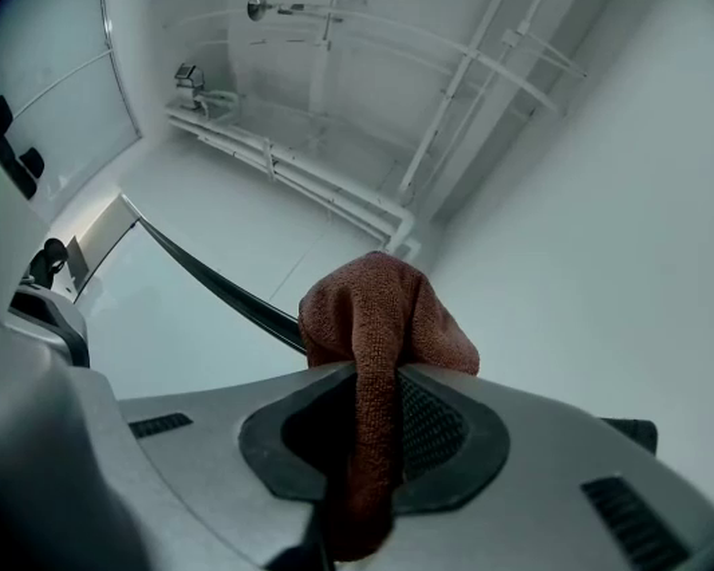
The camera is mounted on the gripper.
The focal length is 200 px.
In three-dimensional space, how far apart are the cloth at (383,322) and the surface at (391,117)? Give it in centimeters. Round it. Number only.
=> 210
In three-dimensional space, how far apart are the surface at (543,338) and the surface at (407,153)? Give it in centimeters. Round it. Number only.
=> 196
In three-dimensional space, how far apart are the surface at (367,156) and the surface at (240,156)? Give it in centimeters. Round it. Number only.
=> 133
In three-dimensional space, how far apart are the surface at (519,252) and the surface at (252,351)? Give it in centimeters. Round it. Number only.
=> 161
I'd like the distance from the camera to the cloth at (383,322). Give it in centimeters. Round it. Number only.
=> 10
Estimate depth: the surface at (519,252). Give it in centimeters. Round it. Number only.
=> 64
